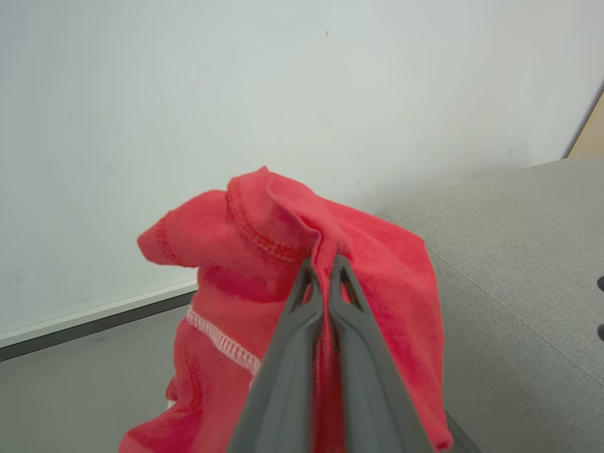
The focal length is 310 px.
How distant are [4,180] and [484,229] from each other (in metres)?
0.794

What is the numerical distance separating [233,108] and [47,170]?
32.9 cm

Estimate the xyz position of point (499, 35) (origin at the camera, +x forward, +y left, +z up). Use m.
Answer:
(0.814, -0.541, 0.526)

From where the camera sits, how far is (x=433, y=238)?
1.724ft

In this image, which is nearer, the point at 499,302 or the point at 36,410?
the point at 499,302

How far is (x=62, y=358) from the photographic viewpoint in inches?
25.37

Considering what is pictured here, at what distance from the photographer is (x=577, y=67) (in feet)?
3.541

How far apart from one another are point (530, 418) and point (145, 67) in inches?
30.20

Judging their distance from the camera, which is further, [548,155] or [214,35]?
[548,155]

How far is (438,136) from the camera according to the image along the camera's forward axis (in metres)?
0.922

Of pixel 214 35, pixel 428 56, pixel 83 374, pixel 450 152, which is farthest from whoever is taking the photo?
pixel 450 152

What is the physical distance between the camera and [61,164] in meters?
0.516

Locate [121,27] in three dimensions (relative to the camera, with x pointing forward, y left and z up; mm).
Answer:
(466, 267, 295)

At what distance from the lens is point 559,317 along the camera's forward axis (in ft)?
1.256

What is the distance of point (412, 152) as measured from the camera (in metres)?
0.906

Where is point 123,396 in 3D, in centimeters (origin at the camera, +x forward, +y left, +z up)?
(59.2, 35.0, -33.3)

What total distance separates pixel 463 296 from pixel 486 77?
0.754 m

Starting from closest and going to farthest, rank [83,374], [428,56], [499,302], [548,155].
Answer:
1. [499,302]
2. [83,374]
3. [428,56]
4. [548,155]

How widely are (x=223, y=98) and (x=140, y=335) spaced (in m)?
0.555

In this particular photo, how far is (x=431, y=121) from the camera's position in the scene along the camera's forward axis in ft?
2.859

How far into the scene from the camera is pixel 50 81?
45.8 centimetres

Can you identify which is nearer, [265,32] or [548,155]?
[265,32]

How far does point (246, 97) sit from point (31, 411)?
716 millimetres
